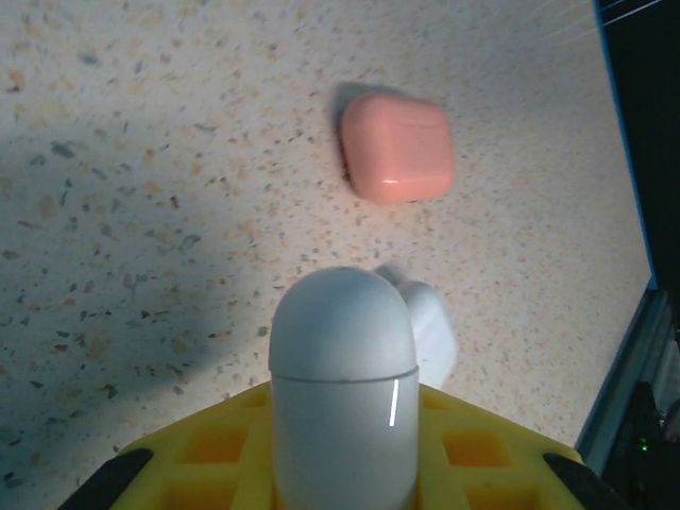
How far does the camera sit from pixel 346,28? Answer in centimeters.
roughly 17.8 cm
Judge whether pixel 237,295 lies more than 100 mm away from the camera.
yep
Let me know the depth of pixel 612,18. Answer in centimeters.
roughly 52.0 cm
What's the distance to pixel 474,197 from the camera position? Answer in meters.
roughly 0.236 m
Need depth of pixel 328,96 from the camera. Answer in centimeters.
roughly 16.6 cm
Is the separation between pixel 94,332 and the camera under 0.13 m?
yep
